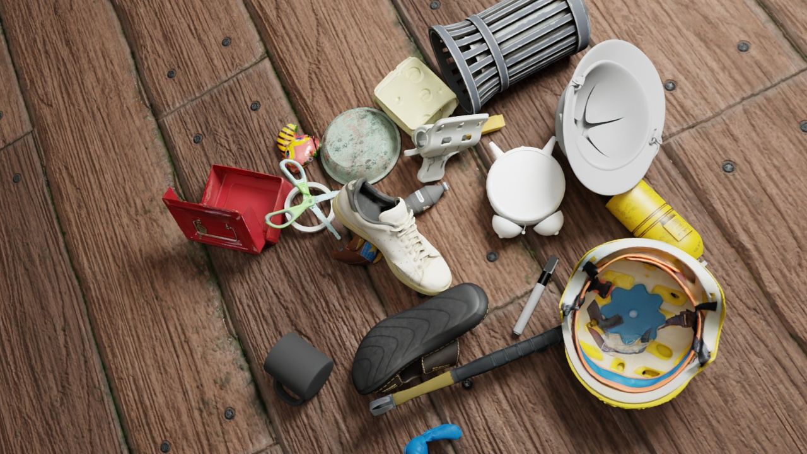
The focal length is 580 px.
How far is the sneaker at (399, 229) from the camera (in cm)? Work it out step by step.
Edge pixels: (345, 184), (448, 287)
Physical size parallel to the image plane ≈ 23.8 cm
Size in the image = √((448 − 345)² + (287 − 184)²) = 146 px
Depth = focal length × physical size ÷ size in the image = 580 × 23.8 ÷ 146 = 94.5 cm
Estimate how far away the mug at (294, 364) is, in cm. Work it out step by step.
Edge pixels: (269, 351), (320, 390)
Physical size parallel to the image plane ≈ 10.7 cm
Size in the image = √((320 − 269)² + (390 − 351)²) = 64 px
Depth = focal length × physical size ÷ size in the image = 580 × 10.7 ÷ 64 = 97.0 cm
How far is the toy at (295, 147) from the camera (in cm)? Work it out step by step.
Edge pixels: (279, 131), (316, 155)
Physical size parallel to the image plane ≈ 8.2 cm
Size in the image = √((316 − 279)² + (155 − 131)²) = 44 px
Depth = focal length × physical size ÷ size in the image = 580 × 8.2 ÷ 44 = 108.1 cm
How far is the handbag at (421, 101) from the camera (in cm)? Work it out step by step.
Edge pixels: (396, 65), (448, 117)
Physical size parallel to the image plane ≈ 12.9 cm
Size in the image = √((448 − 396)² + (117 − 65)²) = 74 px
Depth = focal length × physical size ÷ size in the image = 580 × 12.9 ÷ 74 = 101.1 cm
